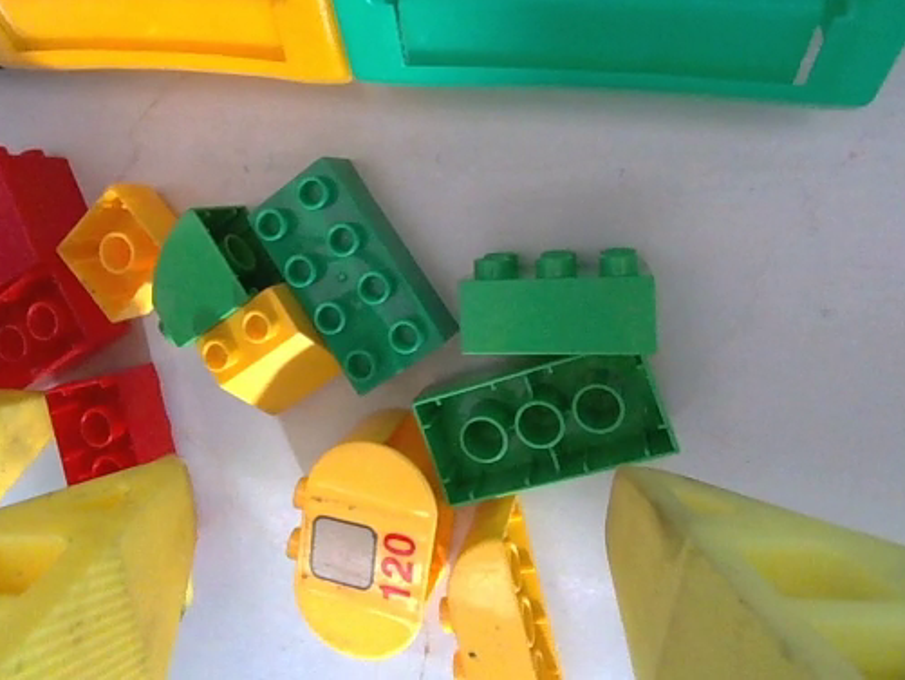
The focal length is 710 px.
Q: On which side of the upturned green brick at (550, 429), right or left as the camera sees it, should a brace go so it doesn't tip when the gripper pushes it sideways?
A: Right.
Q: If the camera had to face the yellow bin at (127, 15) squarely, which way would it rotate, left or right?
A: Left.
